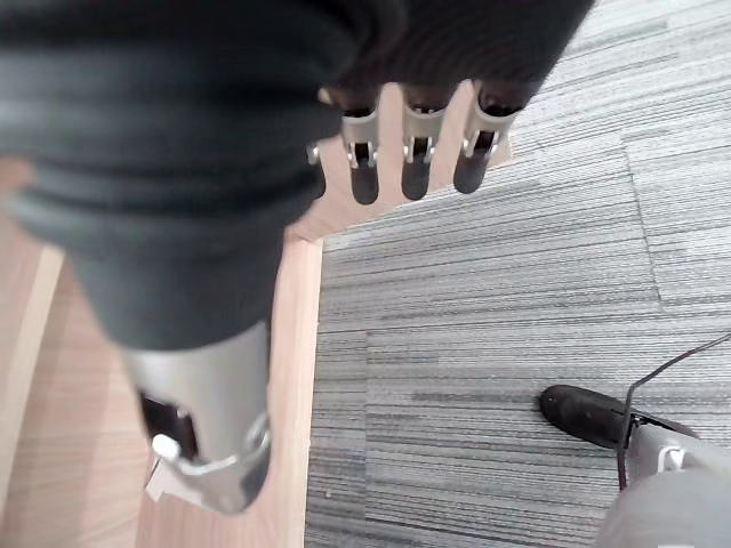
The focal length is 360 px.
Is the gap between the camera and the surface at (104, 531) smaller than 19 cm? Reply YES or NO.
NO

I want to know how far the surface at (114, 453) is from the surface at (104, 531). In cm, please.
8.4 cm

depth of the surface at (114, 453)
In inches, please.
17.4 in

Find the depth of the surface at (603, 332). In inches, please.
20.0 in

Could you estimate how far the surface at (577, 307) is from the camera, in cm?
52.8 cm

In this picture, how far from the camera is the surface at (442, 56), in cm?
6.9 cm

